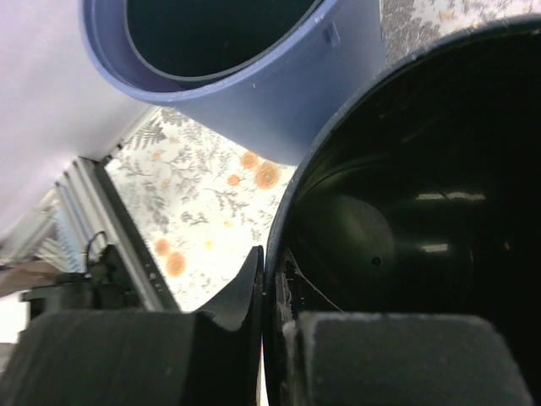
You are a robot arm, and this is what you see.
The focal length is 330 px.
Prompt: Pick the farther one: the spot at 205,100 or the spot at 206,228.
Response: the spot at 206,228

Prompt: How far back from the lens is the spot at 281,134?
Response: about 29.9 cm

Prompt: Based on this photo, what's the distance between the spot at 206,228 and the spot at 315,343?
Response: about 49.1 cm

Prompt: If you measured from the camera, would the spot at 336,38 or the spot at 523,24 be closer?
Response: the spot at 523,24

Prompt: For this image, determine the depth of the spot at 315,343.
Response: about 3.3 cm

